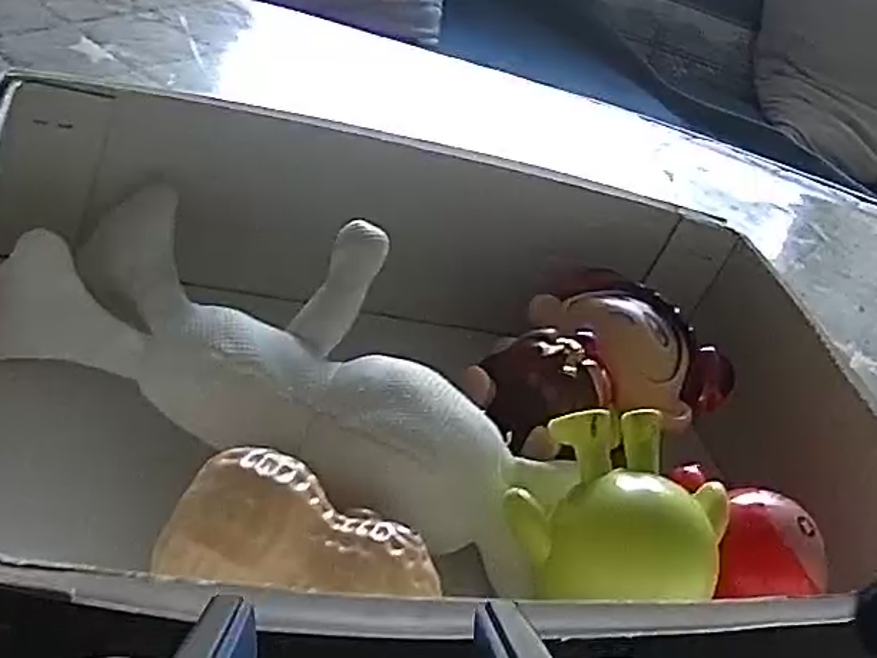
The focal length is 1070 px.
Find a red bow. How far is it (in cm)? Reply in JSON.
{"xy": [710, 384], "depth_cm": 35.1}
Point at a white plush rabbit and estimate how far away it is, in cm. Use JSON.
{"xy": [301, 362], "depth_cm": 28.1}
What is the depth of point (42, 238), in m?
0.29
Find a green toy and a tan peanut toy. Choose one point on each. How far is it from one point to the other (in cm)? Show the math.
Green toy: at (625, 532), depth: about 26.0 cm
Tan peanut toy: at (289, 528), depth: about 23.7 cm
Gap in the image plane: about 8.2 cm
Depth gap = 26.0 - 23.7 = 2.3 cm
Total distance = sqrt(gap in the image plane^2 + depth gap^2) = sqrt(8.2^2 + 2.3^2) = 8.5 cm
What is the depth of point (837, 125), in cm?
182.3
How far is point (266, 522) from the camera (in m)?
0.23
